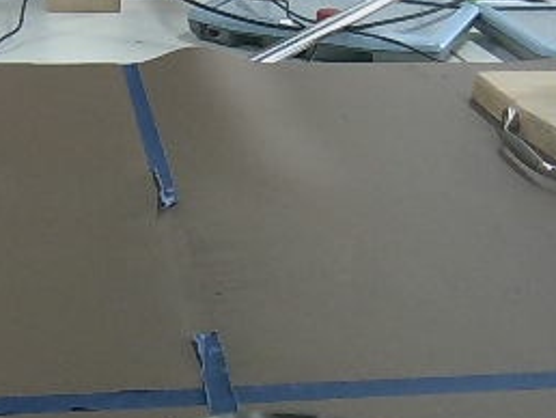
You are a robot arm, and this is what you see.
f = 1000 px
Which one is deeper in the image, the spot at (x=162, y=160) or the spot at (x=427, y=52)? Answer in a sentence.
Of the spot at (x=427, y=52) and the spot at (x=162, y=160), the more distant from the viewpoint is the spot at (x=427, y=52).
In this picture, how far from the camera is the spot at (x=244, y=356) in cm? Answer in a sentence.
The spot at (x=244, y=356) appears at a camera distance of 36 centimetres.
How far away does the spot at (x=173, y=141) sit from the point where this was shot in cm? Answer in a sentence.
Seen from the camera, the spot at (x=173, y=141) lies at a depth of 56 centimetres.
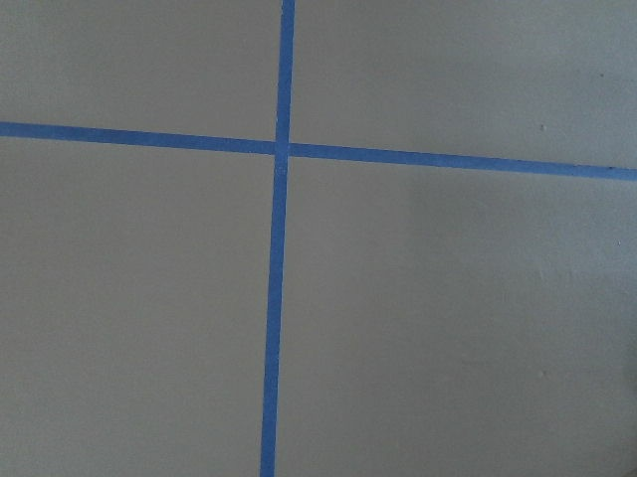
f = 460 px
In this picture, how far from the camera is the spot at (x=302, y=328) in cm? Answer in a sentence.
The spot at (x=302, y=328) appears at a camera distance of 34 centimetres.
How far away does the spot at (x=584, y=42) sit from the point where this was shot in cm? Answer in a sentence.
Seen from the camera, the spot at (x=584, y=42) lies at a depth of 38 centimetres.
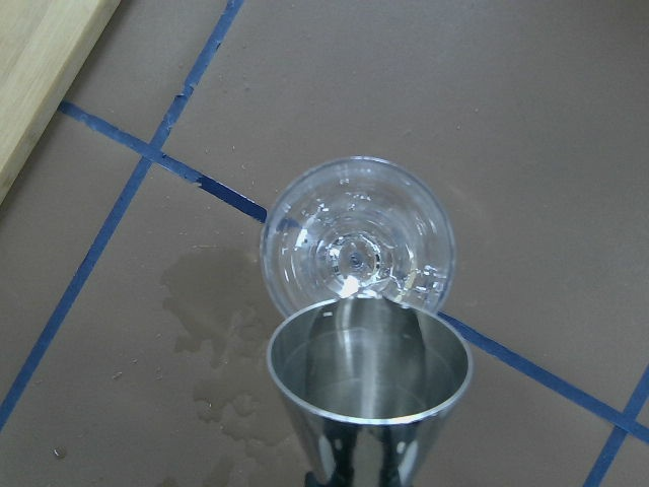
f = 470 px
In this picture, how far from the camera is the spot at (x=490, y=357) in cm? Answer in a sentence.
The spot at (x=490, y=357) appears at a camera distance of 34 centimetres.
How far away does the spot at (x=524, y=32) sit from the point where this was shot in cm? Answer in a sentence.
Seen from the camera, the spot at (x=524, y=32) lies at a depth of 35 centimetres.
